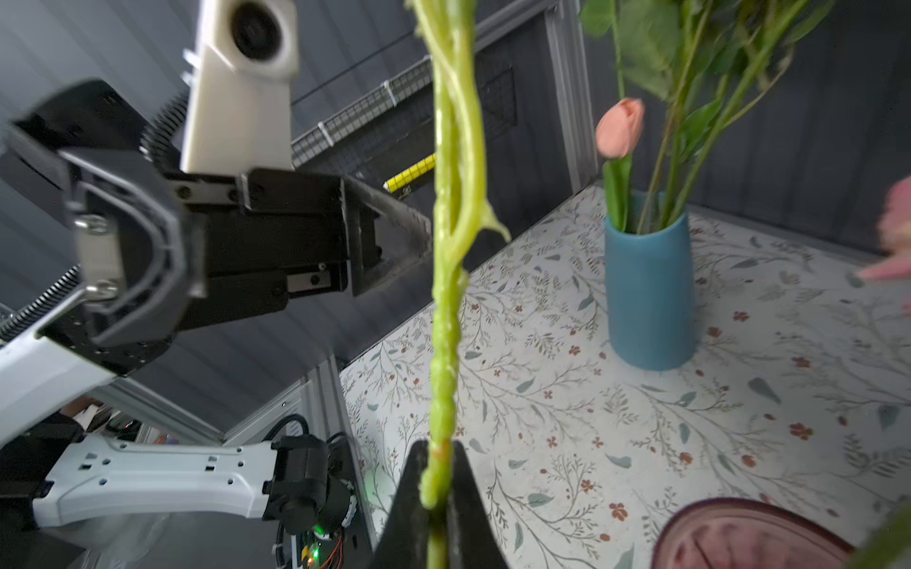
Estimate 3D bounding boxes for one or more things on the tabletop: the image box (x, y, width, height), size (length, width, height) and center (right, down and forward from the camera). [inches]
1. blue vase: [605, 213, 92, 158], [3.5, 1.5, 8.1], [8.9, 1.2, 15.1] in

